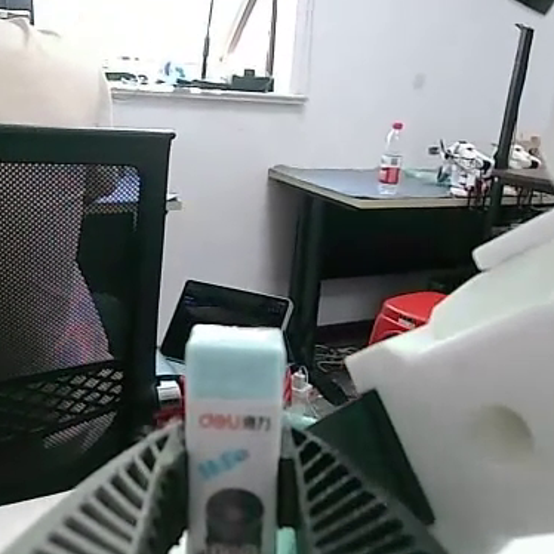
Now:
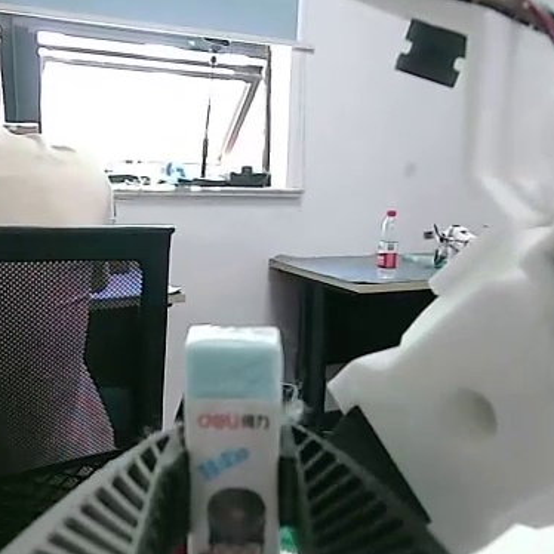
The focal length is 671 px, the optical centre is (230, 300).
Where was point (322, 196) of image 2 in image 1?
[326, 104]
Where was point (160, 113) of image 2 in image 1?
[161, 6]
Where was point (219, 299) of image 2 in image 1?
[216, 209]
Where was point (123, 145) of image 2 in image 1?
[120, 40]
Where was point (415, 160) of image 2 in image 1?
[425, 70]
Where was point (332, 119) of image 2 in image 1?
[342, 21]
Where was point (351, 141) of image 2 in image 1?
[360, 46]
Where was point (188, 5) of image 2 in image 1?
out of view
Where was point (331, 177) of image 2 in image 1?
[336, 84]
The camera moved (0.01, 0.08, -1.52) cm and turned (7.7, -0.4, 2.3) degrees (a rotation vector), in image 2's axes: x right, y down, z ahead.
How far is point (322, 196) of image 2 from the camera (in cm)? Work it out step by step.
Match in image 1: (326, 104)
Lens distortion: small
Without the rotation = (326, 104) rotated by (-7.7, 0.4, -2.3) degrees = (322, 195)
Shift in y = 195 - 196 = -1 px, too small to triangulate
Depth by eye ≈ 265.1 cm
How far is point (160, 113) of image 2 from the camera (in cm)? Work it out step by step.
Match in image 1: (161, 6)
Lens distortion: small
Without the rotation = (161, 6) rotated by (-7.7, 0.4, -2.3) degrees = (159, 111)
Shift in y = 111 - 113 = -2 px, too small to triangulate
Depth by eye ≈ 242.3 cm
